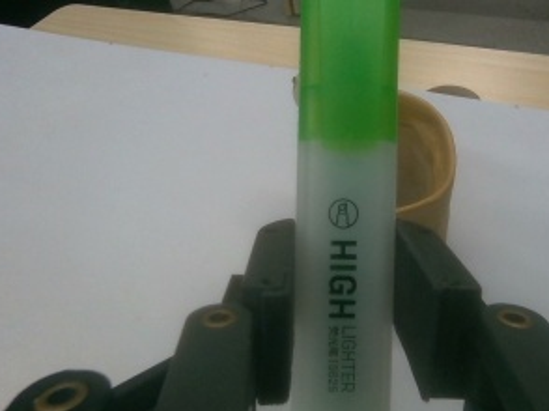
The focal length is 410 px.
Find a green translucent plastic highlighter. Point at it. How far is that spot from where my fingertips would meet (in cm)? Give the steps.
Where the fingertips would meet: at (337, 247), depth ≈ 11.2 cm
Green translucent plastic highlighter: at (348, 27), depth ≈ 8.2 cm
Ahead = object depth - fingertip depth = 8.2 - 11.2 = -3.0 cm
Right of the fingertips ≈ 0.0 cm
Down from the fingertips ≈ -4.7 cm
Total distance = √(ahead² + right² + down²) = √((-3.0)² + 0.0² + (-4.7)²) = 5.6 cm
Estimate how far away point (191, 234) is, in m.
0.264
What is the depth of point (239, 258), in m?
0.248
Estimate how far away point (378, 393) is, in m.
0.088
